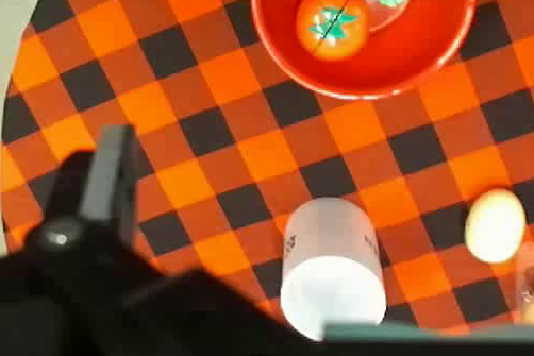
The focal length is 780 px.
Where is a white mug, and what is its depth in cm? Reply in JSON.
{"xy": [331, 240], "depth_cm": 64.7}
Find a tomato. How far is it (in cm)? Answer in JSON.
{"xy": [333, 20], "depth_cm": 63.1}
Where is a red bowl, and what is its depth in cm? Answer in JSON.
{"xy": [433, 35], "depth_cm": 61.9}
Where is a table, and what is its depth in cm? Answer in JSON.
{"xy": [199, 97], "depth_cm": 70.9}
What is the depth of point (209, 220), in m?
0.751
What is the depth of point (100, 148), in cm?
14.8
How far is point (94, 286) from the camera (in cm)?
10.5
